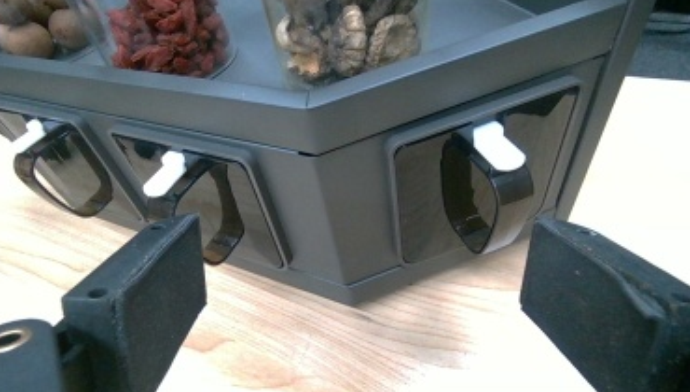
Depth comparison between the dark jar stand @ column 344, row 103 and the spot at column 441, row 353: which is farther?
spot at column 441, row 353
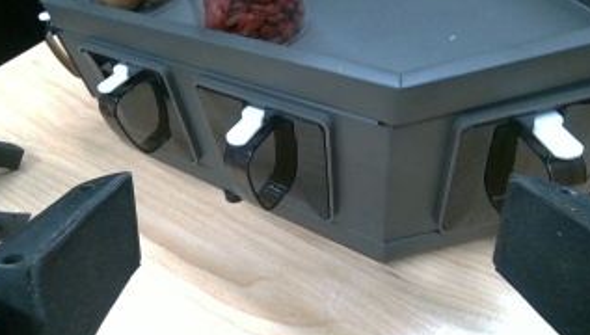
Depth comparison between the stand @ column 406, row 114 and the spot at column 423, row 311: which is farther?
spot at column 423, row 311
